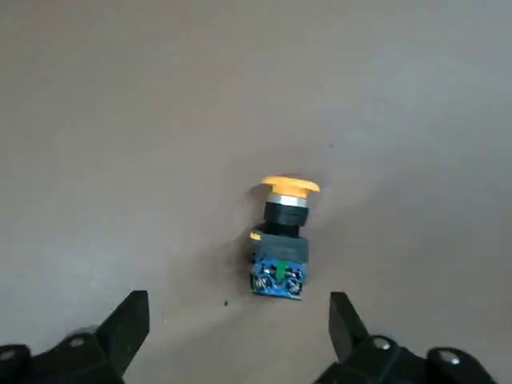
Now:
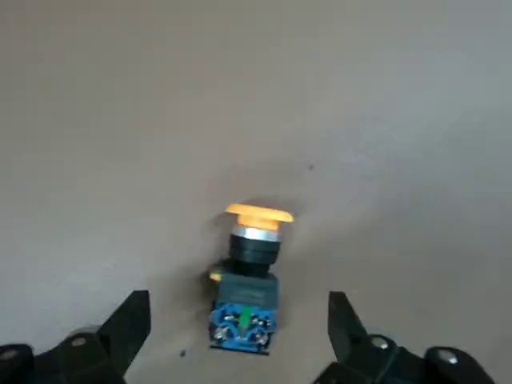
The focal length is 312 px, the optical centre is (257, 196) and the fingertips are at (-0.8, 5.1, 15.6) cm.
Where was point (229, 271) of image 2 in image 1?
[266, 232]
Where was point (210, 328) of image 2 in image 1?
[252, 279]
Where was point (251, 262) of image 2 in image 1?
[285, 224]
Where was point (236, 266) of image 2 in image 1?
[272, 227]
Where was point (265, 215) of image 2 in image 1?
[296, 185]
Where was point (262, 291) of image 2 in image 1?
[294, 248]
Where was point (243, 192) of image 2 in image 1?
[274, 166]
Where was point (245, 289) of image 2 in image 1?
[279, 247]
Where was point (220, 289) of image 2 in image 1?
[259, 247]
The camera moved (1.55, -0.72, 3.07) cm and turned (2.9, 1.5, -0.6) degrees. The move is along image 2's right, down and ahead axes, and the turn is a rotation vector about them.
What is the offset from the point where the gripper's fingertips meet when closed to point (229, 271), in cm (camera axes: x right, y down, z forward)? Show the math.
In image 1: (266, 232)
Lens distortion: small
Corrected for the turn = (266, 232) rotated by (-2.9, -1.5, 0.6) degrees = (257, 248)
Shift in x = 257 - 229 = 28 px
Pixels from centre = 257 - 257 = 0 px
Depth = (focal length · move right - pixels from centre · move ahead) / shift = (312 · 1.55 - 0 · 3.07) / 28 = (483.6 - 0) / 28 = 483.6 / 28 = 17.3 cm
Right of the camera = (x - centre x) · depth / focal length = (229 - 257) · 17.3 / 312 = -1.6 cm
Down from the camera = (y - centre y) · depth / focal length = (271 - 196) · 17.3 / 312 = 4.2 cm
Offset = (right, down, depth) - fingertips = (-1.6, 4.2, 17.3) - (-0.8, 5.1, 15.6) = (-0.8, -0.9, 1.7) cm
Would the fingertips close on that exact spot? no
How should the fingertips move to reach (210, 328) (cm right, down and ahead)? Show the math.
In image 1: (252, 279)
Lens distortion: small
Corrected for the turn = (252, 279) rotated by (-2.9, -1.5, 0.6) degrees = (243, 296)
Shift in x = 243 - 210 = 33 px
Pixels from centre = 243 - 257 = -14 px
Depth = (focal length · move right - pixels from centre · move ahead) / shift = (312 · 1.55 - (-14) · 3.07) / 33 = (483.6 - (-42.98)) / 33 = 526.58 / 33 = 16.0 cm
Right of the camera = (x - centre x) · depth / focal length = (210 - 257) · 16.0 / 312 = -2.4 cm
Down from the camera = (y - centre y) · depth / focal length = (328 - 196) · 16.0 / 312 = 6.8 cm
Offset = (right, down, depth) - fingertips = (-2.4, 6.8, 16.0) - (-0.8, 5.1, 15.6) = (-1.6, 1.7, 0.4) cm
Would the fingertips close on that exact spot? maybe
